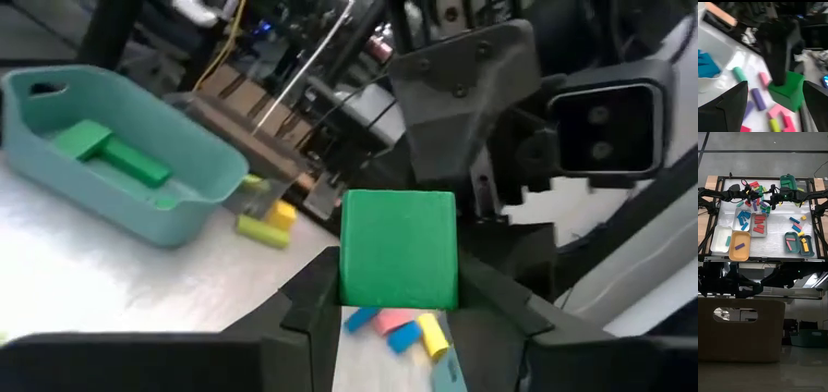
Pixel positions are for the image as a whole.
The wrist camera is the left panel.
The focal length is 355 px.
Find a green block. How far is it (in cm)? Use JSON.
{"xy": [400, 247], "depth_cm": 8.1}
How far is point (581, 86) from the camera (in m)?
0.161
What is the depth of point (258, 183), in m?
0.466
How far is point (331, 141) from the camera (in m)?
0.914
